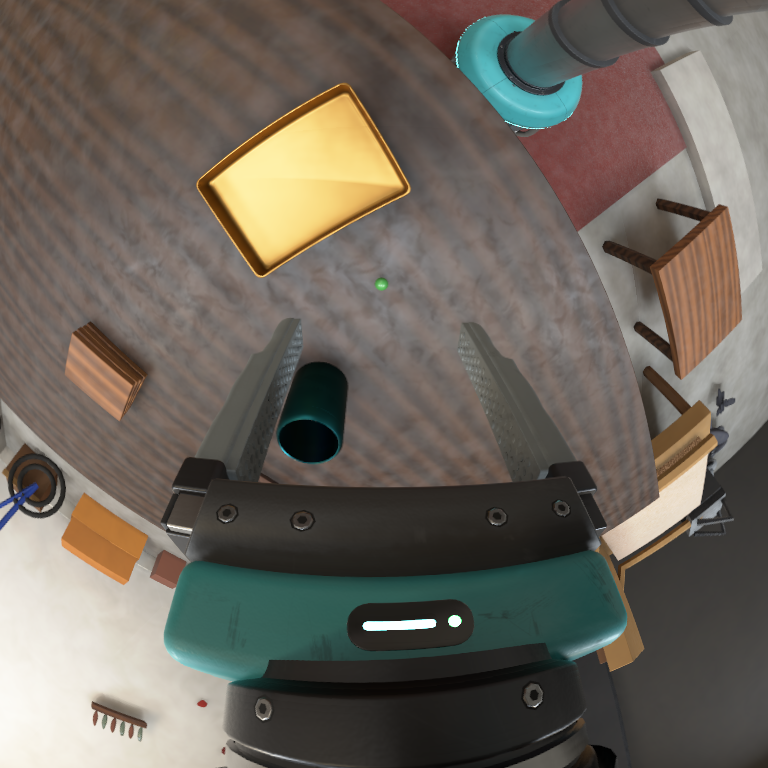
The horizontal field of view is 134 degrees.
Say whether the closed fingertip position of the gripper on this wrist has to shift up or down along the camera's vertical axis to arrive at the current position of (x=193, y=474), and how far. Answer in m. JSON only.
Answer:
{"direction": "down", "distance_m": 0.048}

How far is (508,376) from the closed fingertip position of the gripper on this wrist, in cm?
7.1

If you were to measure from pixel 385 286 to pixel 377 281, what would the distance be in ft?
0.041

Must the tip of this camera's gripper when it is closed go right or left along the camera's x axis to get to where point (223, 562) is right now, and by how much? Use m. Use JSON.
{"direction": "left", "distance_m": 0.026}

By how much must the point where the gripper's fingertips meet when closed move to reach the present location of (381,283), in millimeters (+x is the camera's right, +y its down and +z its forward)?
(-2, -105, 247)

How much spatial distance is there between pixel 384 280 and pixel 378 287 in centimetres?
1.2

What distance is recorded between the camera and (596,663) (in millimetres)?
1924

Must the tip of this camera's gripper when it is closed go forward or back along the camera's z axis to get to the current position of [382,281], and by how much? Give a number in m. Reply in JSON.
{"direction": "forward", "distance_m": 0.247}

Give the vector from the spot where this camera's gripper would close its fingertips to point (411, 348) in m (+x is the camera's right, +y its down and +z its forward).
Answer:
(0.042, -0.027, 0.323)

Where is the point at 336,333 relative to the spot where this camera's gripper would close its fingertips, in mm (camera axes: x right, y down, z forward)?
(-68, -48, 305)

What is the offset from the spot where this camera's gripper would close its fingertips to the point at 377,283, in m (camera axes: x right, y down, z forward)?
(-0.007, -0.105, 0.249)

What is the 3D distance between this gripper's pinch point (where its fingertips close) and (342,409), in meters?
0.293

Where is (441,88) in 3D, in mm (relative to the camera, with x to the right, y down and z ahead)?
(70, -360, 282)

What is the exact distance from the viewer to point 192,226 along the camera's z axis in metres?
0.365

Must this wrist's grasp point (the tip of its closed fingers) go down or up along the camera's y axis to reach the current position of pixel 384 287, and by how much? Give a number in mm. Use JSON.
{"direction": "up", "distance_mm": 100}

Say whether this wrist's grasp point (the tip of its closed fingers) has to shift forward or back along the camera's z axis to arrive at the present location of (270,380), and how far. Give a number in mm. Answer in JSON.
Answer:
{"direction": "back", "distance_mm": 54}

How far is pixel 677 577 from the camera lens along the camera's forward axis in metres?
2.041

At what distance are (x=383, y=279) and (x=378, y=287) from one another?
0.041 ft

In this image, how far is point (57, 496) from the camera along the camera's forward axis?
210.0 cm

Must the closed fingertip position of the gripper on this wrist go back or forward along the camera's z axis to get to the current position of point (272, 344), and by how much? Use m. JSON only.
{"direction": "back", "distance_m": 0.033}
